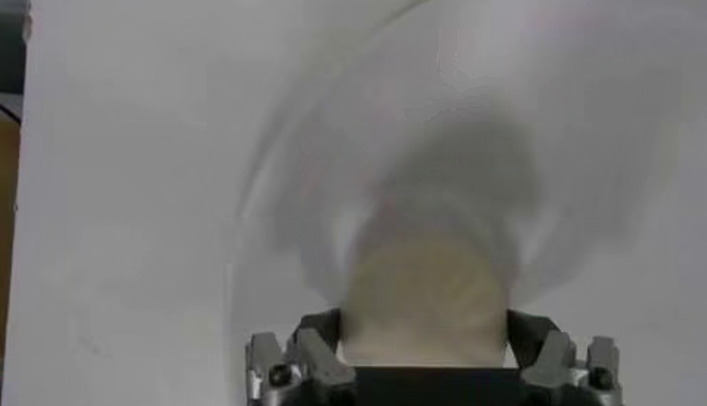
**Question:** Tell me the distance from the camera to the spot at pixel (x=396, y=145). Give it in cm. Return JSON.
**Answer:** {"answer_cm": 22.8}

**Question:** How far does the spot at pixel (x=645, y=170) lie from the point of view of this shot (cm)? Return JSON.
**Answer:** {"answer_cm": 21.7}

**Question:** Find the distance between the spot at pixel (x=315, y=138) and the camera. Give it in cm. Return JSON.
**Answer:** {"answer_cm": 22.4}

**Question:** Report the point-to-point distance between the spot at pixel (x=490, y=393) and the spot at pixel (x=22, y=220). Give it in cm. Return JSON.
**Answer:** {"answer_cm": 24.8}

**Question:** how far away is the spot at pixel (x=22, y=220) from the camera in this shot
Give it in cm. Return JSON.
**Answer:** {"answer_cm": 26.5}

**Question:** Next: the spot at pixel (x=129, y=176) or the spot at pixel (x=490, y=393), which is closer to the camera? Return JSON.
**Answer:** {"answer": "spot at pixel (x=490, y=393)"}

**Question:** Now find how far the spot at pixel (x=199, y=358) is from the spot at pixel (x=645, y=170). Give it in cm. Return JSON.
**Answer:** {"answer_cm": 24.1}

